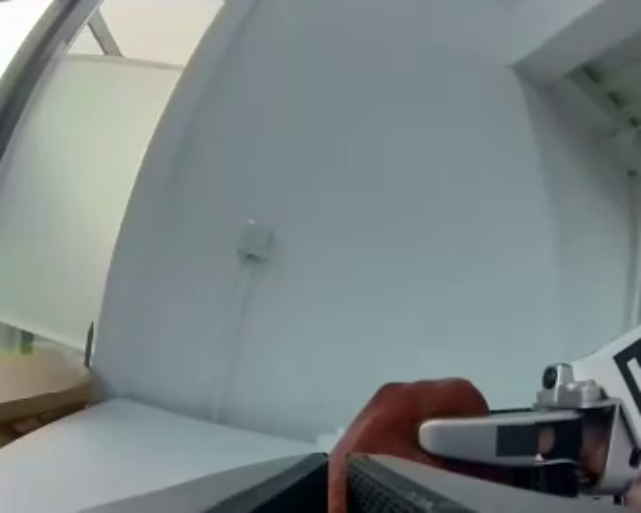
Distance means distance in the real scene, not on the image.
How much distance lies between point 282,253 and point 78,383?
616mm

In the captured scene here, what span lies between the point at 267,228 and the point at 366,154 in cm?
37.8

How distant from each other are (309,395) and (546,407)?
671mm

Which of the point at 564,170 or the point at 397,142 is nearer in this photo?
the point at 397,142

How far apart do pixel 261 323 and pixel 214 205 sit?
0.345 meters

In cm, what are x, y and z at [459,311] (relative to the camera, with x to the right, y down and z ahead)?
(45.2, 16.9, 88.3)

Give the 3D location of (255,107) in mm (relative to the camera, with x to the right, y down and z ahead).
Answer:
(-191, -445, 846)

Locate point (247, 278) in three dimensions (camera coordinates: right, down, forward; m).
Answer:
(-0.195, 0.057, 0.775)

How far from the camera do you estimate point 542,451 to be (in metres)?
0.126

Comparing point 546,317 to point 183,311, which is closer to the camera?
point 183,311

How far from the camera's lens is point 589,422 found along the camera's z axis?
0.405 feet

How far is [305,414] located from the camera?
29.02 inches

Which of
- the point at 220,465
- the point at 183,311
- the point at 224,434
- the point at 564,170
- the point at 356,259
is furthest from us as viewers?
the point at 564,170

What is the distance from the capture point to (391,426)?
0.171 meters

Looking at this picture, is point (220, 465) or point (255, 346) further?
point (255, 346)

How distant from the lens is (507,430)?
140 mm

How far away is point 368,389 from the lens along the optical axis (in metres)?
0.779

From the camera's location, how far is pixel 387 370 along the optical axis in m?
0.800

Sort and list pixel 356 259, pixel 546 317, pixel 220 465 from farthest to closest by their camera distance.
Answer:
pixel 546 317
pixel 356 259
pixel 220 465

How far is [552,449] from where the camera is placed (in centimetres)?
12.4

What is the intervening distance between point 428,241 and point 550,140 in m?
0.885

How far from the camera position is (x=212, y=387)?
71.4 centimetres

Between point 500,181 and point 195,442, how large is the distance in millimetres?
1266
